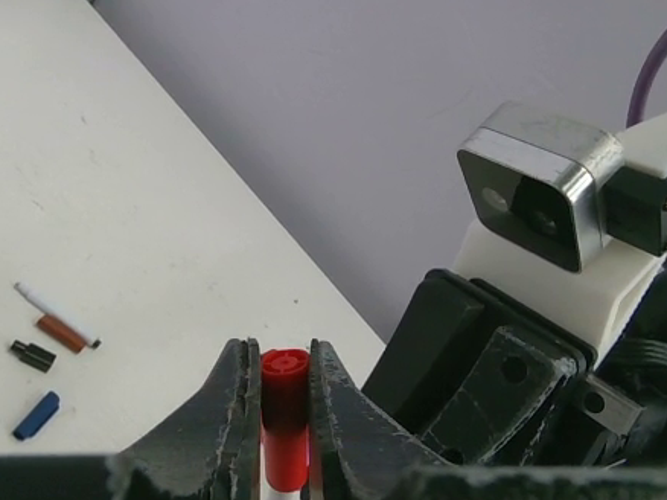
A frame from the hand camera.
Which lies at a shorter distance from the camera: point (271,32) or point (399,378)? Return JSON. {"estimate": "point (399,378)"}
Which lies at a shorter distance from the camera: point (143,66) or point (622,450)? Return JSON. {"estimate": "point (622,450)"}
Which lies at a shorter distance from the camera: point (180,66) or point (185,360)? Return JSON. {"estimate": "point (185,360)"}
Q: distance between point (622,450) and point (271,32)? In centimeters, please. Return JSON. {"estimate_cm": 65.3}
